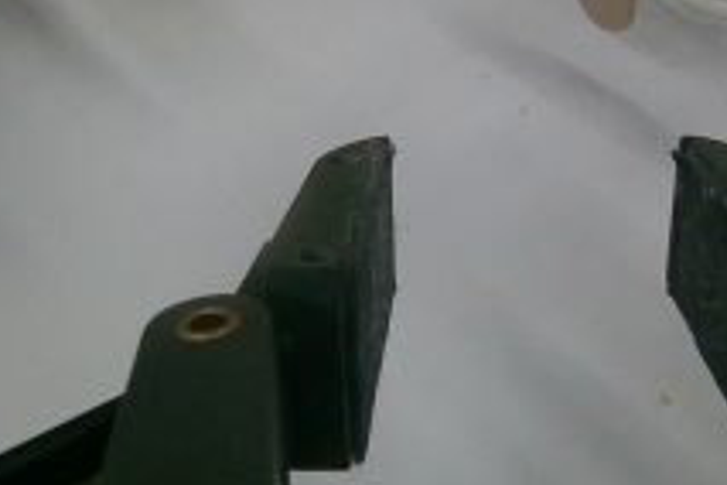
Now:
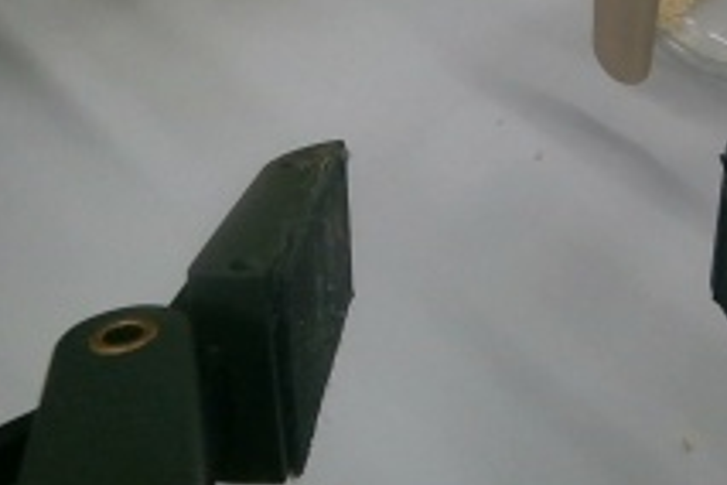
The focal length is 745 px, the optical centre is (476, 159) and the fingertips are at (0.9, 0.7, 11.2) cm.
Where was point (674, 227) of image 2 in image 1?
[662, 181]
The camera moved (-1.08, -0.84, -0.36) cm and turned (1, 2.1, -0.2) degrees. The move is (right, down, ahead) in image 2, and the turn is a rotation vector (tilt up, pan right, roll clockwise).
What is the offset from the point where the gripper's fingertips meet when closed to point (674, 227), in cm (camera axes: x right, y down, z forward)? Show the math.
In image 1: (662, 181)
Lens distortion: small
Without the rotation = (662, 181) rotated by (-1, -2.1, 0.2) degrees = (633, 194)
Shift in x = 633 - 674 = -41 px
Pixels from centre = 633 - 476 = 157 px
Depth = (focal length * move right - pixels from centre * move ahead) / shift = (745 * (-1.08) - 157 * (-0.36)) / (-41) = (-804.6 - (-56.52)) / (-41) = -748.08 / (-41) = 18.2 cm
Right of the camera = (x - centre x) * depth / focal length = (674 - 476) * 18.2 / 745 = 4.8 cm
Down from the camera = (y - centre y) * depth / focal length = (227 - 159) * 18.2 / 745 = 1.7 cm
From the fingertips = (right, down, depth) - fingertips = (4.8, 1.7, 18.2) - (0.9, 0.7, 11.2) = (3.9, 1.0, 7.0) cm
Would closing now pinch that exact spot? no
